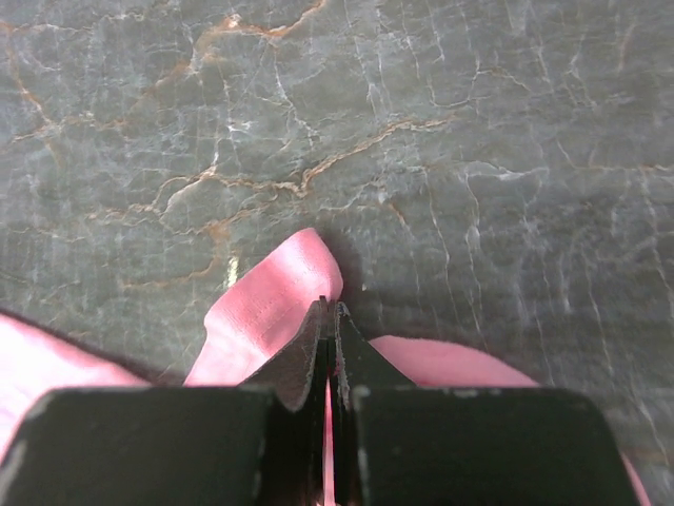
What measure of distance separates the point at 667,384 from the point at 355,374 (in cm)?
9.9

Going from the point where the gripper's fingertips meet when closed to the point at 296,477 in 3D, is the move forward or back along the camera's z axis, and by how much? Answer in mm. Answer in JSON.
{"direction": "back", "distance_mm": 93}

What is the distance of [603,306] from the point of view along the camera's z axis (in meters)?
0.124

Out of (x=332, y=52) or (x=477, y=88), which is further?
(x=332, y=52)

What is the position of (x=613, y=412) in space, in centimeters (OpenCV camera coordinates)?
(8.5, 4.8, 12.4)

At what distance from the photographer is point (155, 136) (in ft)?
0.659

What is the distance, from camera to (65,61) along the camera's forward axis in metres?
0.228

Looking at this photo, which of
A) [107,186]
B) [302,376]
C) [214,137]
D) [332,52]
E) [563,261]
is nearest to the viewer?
[302,376]

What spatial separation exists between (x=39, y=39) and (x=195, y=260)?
0.570ft

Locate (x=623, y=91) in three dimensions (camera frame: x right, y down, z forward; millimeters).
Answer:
(86, -48, 121)

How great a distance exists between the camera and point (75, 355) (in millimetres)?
223

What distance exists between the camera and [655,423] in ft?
0.392

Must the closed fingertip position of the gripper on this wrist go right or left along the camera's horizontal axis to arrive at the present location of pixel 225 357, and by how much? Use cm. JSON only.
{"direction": "left", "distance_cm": 4.3}

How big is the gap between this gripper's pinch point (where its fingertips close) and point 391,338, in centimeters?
2.5

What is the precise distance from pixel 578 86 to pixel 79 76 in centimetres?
24.1

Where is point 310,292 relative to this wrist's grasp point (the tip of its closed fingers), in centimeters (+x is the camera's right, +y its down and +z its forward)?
(-0.7, -0.6, 0.6)

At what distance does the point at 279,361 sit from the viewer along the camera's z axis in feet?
0.301

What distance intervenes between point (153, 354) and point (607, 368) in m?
0.191

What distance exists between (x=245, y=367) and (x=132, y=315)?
82 millimetres

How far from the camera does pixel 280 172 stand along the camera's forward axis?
0.171 metres

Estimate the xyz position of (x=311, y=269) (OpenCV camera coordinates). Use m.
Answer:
(-0.009, 0.006, 0.154)

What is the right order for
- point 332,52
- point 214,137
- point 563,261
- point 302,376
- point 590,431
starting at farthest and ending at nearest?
point 214,137 > point 332,52 > point 563,261 > point 302,376 > point 590,431

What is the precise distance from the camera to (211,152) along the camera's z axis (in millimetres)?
186

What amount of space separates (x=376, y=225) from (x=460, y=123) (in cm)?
4.6

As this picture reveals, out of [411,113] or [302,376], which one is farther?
[411,113]

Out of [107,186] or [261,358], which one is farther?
[107,186]

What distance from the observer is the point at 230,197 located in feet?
0.598
